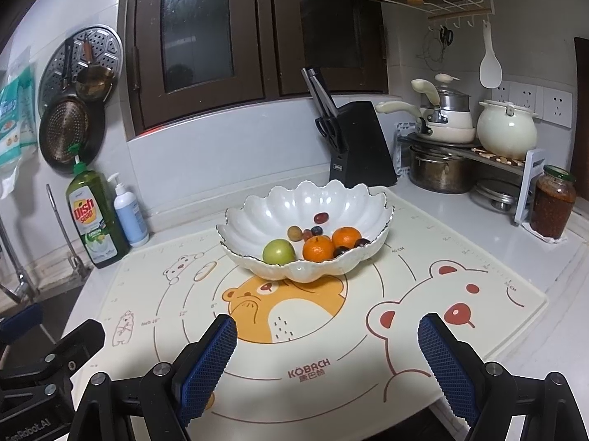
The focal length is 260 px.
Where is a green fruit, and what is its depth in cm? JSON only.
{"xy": [278, 253], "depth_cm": 34.7}
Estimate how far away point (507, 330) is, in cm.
24.5
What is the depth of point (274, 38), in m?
0.51
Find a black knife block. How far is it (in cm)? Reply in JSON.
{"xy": [363, 159], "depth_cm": 59.2}
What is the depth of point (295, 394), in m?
0.22
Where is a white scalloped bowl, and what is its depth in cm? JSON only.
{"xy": [262, 221], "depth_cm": 48.4}
